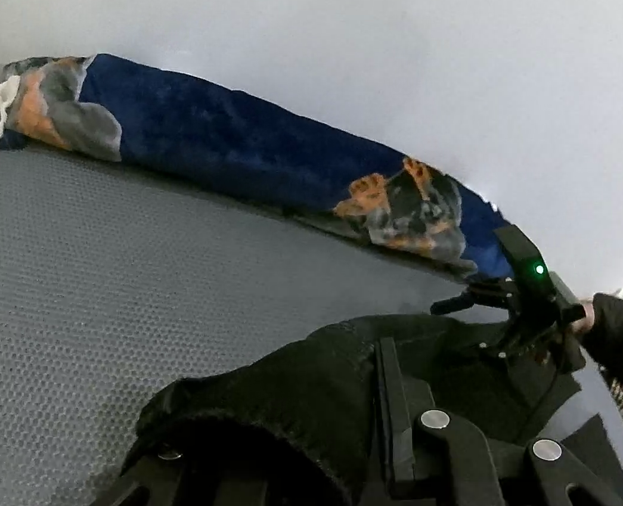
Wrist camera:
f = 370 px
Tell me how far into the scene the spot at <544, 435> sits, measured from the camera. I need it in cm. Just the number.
39.6
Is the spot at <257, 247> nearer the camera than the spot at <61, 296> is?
no
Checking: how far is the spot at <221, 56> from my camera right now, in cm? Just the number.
38.3
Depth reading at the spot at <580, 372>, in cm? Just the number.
61.2
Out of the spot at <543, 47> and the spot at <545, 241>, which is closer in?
spot at <543, 47>
